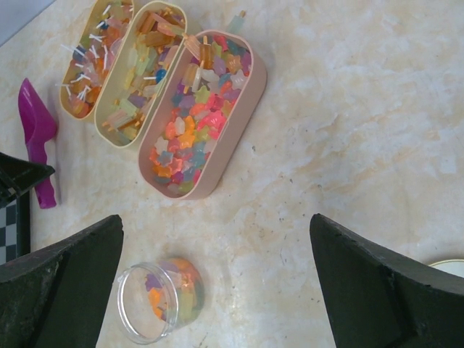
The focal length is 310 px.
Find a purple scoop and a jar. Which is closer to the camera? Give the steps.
Purple scoop: at (39, 125), depth ≈ 51.7 cm
Jar: at (156, 313), depth ≈ 36.1 cm
Comparison: 36.1 < 51.7
Closer to the camera: jar
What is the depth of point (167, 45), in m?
0.41
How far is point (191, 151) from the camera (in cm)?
37.4
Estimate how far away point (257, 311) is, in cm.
32.7
